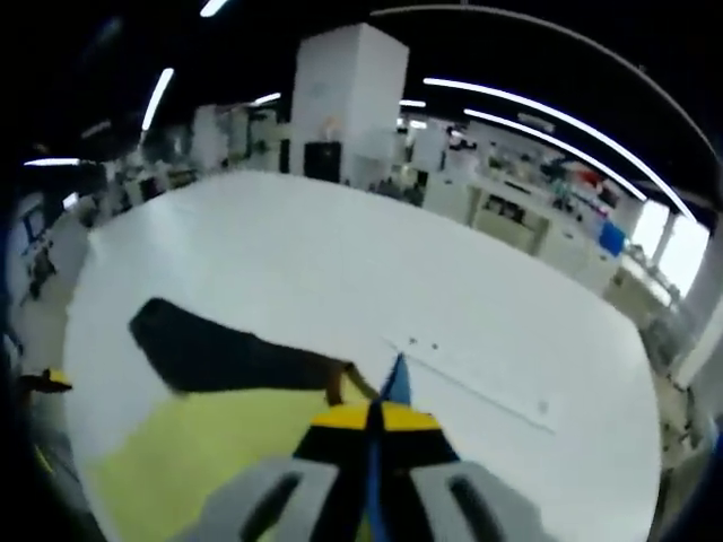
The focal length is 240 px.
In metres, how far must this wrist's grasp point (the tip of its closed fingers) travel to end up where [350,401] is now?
0.147

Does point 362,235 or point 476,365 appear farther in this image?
point 362,235

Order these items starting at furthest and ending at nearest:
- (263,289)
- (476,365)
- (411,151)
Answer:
(411,151) > (263,289) > (476,365)

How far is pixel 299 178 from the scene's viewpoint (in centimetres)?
109.7

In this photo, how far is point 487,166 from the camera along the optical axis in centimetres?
417.0

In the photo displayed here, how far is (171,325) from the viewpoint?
287mm

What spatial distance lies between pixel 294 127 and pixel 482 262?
3.025 meters

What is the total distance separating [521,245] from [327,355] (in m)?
3.907

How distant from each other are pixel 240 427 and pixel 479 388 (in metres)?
0.308

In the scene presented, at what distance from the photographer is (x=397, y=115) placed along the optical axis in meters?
2.540

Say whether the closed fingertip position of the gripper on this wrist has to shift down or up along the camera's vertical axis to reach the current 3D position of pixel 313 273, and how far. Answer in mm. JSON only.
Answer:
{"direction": "up", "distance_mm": 93}

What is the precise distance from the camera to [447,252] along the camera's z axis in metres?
0.597

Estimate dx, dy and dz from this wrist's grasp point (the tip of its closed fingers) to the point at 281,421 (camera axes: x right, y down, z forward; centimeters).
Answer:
(-10.9, 8.7, 9.4)

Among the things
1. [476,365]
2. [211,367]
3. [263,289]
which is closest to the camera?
[211,367]

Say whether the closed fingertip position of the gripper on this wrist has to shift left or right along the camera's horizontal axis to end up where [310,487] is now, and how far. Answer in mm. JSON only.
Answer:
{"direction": "left", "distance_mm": 27}

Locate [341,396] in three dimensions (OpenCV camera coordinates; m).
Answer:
(-0.033, 0.121, 0.257)

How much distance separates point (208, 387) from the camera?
0.230 meters

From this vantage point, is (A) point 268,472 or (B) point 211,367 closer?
(A) point 268,472

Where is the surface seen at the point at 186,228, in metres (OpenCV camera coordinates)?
(-0.595, -0.211, 0.582)

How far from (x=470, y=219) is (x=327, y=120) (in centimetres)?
195.8

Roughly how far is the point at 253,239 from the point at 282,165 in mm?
3051

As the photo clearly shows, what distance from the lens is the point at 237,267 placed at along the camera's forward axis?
44.5 cm

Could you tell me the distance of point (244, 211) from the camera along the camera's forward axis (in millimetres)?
696

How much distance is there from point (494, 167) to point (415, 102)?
280.1 cm

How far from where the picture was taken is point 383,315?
383 millimetres

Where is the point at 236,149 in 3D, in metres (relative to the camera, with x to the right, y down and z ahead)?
(-3.273, -3.539, 4.359)

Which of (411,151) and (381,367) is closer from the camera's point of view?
(381,367)
